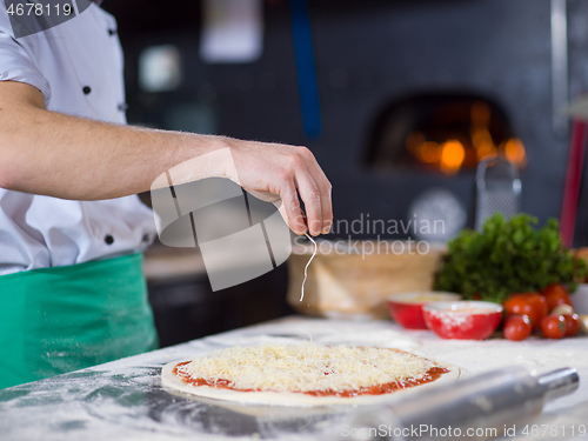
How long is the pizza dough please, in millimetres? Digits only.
352
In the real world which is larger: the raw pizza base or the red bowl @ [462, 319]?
raw pizza base
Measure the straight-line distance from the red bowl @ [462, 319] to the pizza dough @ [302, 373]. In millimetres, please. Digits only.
322
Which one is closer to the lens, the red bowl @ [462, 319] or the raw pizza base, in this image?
raw pizza base
